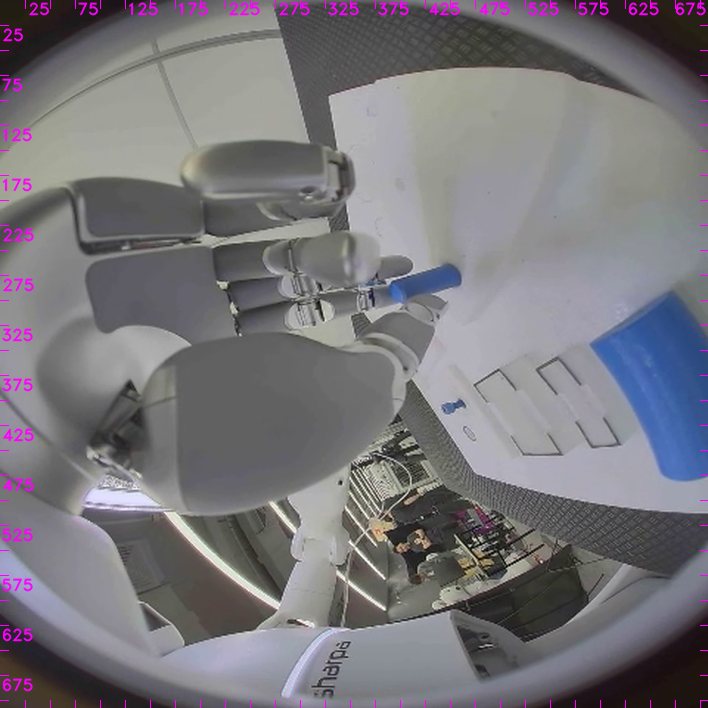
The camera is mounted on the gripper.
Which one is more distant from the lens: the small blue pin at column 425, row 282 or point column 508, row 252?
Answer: I think the small blue pin at column 425, row 282.
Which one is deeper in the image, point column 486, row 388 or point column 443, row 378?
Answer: Point column 443, row 378 is the more distant one.
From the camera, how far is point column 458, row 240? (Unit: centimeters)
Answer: Point column 458, row 240 sits about 12 cm away.
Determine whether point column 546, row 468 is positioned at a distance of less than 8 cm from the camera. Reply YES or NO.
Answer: NO
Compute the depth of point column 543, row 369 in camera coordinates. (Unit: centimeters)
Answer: Its depth is about 9 cm.
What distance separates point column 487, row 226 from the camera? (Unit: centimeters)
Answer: I'd say 9 cm.
